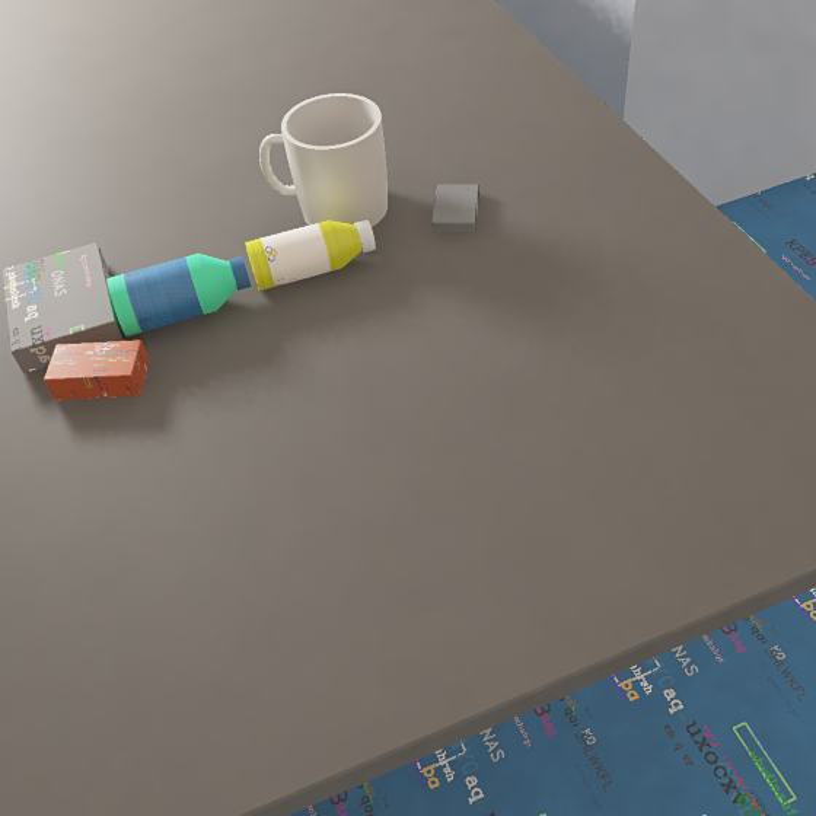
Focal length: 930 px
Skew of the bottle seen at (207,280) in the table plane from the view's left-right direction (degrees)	19
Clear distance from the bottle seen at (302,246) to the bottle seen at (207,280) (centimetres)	0.7
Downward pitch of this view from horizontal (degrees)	49
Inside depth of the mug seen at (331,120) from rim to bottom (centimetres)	10.1
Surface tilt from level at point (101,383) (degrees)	88
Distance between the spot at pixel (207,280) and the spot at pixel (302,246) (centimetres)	9.5
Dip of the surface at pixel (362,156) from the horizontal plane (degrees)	90
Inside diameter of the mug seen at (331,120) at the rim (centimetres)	8.8
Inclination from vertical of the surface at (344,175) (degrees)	1
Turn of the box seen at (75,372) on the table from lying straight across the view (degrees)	0
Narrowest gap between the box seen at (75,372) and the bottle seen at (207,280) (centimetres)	1.8
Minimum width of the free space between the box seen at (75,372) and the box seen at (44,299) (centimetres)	0.6
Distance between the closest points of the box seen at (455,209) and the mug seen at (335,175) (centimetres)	5.0
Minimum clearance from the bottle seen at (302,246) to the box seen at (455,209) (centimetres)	6.4
